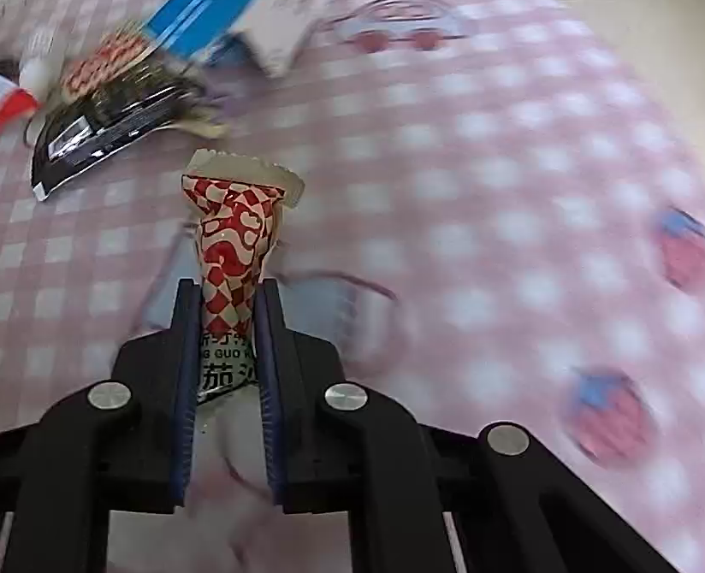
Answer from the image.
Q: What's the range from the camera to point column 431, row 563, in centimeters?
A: Maybe 5.8 cm.
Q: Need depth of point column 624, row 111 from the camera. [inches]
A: It's roughly 7.1 in from the lens.
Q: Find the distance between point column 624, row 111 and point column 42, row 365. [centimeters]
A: roughly 22.8 cm
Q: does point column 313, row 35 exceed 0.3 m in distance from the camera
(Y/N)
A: N
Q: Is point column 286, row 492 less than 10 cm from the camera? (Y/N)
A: Y
